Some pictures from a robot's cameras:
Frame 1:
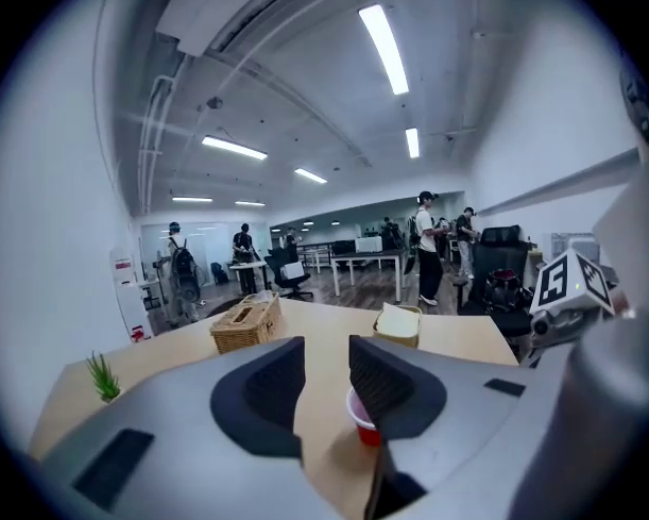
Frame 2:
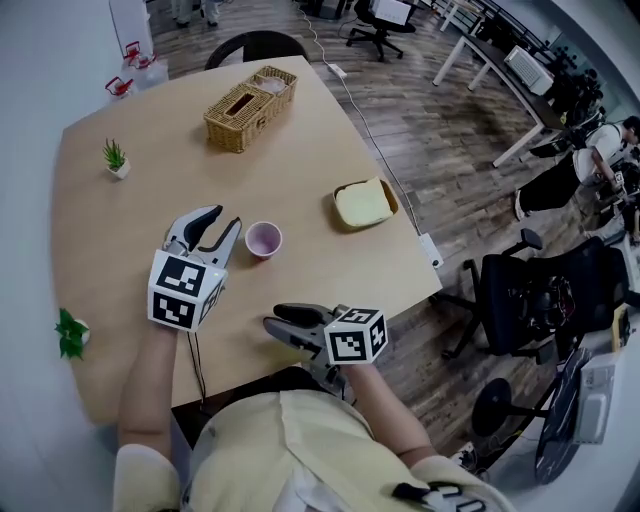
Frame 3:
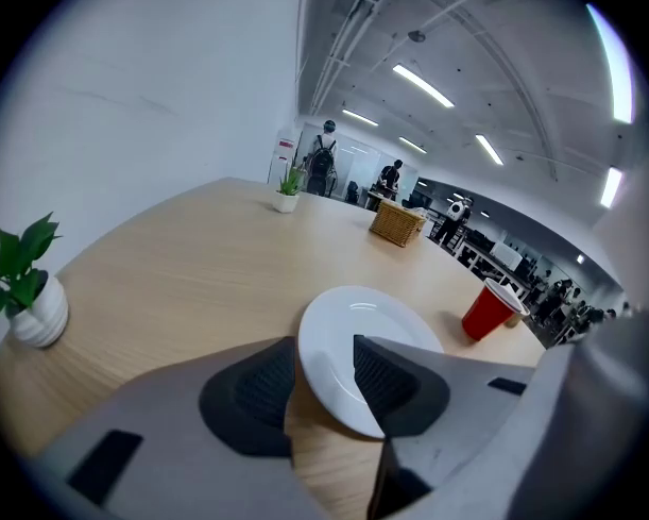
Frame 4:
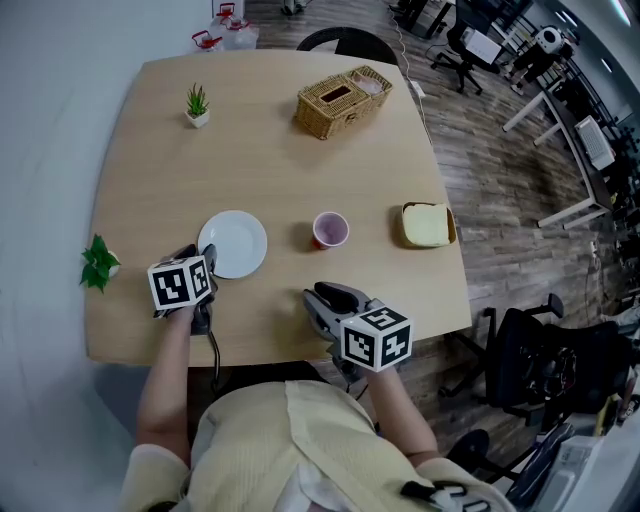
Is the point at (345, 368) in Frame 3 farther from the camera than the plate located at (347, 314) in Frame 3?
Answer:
No
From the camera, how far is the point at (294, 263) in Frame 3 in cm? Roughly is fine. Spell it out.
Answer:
Twenty-two centimetres
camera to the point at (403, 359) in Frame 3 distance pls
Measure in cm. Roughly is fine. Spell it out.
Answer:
Six centimetres
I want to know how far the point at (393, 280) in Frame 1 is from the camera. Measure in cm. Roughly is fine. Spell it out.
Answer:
Three hundred fifty-one centimetres
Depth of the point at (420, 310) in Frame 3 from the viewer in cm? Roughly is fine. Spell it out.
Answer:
Twenty-one centimetres
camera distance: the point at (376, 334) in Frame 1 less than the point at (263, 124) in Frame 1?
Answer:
Yes
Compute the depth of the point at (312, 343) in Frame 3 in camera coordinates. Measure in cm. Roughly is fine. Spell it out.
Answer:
Twelve centimetres
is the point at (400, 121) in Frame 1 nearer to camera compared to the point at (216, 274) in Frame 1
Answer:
Yes
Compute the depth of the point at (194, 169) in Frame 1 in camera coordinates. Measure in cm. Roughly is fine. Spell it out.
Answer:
Three hundred twenty-one centimetres
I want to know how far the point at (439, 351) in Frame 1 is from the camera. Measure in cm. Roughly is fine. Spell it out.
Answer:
Twenty-nine centimetres
